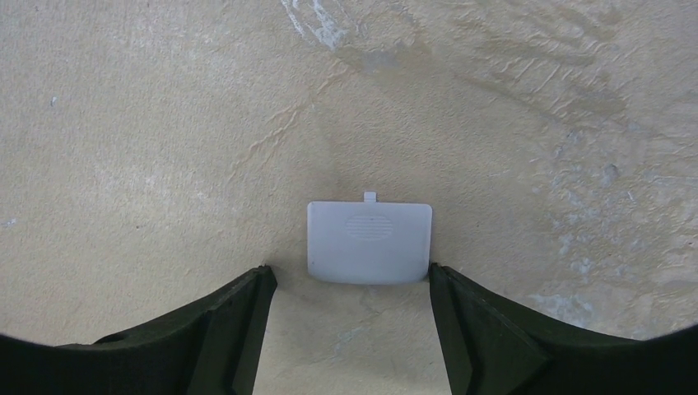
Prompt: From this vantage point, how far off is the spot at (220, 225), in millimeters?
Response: about 147 millimeters

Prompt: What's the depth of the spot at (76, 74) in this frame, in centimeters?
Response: about 12.9 centimeters

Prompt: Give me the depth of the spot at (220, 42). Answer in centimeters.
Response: about 12.5 centimeters

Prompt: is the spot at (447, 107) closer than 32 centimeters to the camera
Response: yes

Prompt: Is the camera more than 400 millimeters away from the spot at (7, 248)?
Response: no

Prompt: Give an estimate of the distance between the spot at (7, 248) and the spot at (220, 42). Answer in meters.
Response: about 0.130 meters

